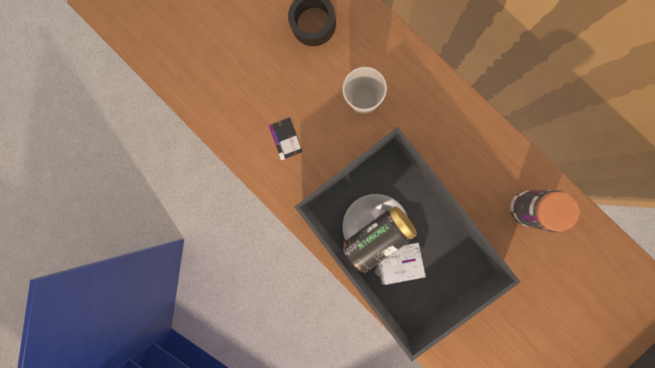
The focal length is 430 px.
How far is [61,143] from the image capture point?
6.540ft

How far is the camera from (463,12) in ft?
4.317

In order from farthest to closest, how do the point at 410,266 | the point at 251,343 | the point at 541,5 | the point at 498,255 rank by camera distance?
the point at 251,343
the point at 541,5
the point at 410,266
the point at 498,255

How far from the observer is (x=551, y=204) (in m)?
0.780

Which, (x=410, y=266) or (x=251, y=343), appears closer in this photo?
(x=410, y=266)

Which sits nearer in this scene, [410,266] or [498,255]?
[498,255]

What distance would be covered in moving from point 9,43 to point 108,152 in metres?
0.726

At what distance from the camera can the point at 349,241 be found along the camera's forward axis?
837 mm

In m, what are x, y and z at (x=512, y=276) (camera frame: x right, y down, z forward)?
(0.355, 0.177, 0.814)

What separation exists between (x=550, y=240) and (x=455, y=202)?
0.271 metres

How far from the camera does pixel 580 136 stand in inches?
53.12

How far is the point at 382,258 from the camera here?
821 mm

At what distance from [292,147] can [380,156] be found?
0.201m

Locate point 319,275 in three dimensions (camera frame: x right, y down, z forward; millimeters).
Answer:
(-37, 406, 1882)

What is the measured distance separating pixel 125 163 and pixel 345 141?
1.397 m

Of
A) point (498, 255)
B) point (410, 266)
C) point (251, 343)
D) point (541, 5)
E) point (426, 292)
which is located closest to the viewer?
point (498, 255)

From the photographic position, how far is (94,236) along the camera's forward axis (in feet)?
6.474

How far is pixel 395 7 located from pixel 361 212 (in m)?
1.096

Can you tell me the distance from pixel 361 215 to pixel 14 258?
1.895 m

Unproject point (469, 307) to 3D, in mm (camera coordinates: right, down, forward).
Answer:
(284, 246, 850)

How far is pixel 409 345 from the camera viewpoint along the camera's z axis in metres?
0.882

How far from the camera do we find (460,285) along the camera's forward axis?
0.936 meters
